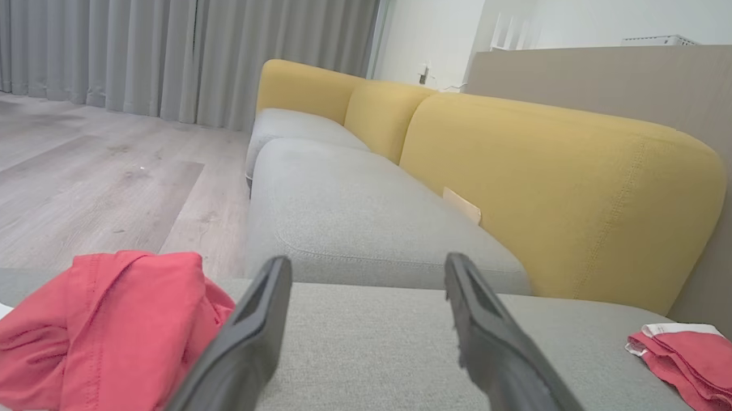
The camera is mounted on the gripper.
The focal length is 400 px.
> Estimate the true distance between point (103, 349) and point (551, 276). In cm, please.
82.3 cm
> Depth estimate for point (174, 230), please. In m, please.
1.392 m
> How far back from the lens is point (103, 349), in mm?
223 mm
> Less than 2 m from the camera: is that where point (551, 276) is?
yes
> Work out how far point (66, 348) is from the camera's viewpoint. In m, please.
0.232 m
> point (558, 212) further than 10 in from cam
yes
